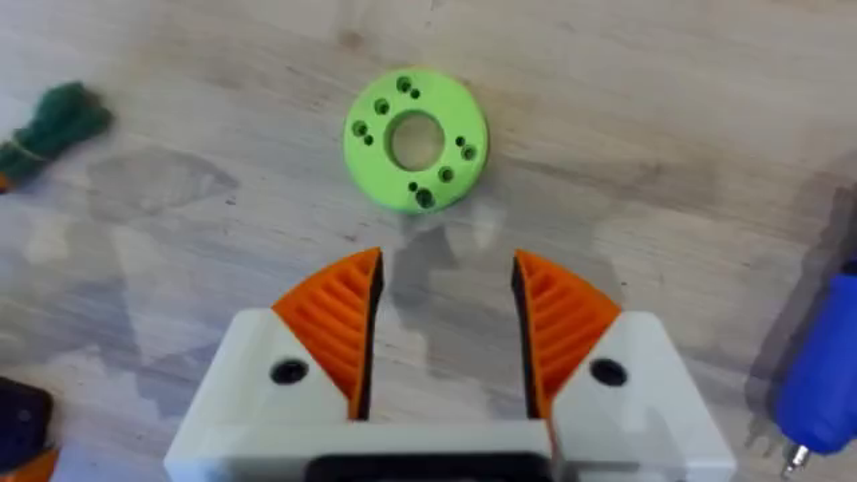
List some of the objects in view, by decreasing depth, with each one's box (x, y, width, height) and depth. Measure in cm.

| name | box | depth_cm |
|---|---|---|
| black plastic part | [0, 378, 54, 96] | 34.8 |
| dark green cord bundle | [0, 82, 112, 111] | 32.1 |
| green round disc | [343, 68, 146, 145] | 30.3 |
| blue screwdriver | [775, 260, 82, 219] | 28.4 |

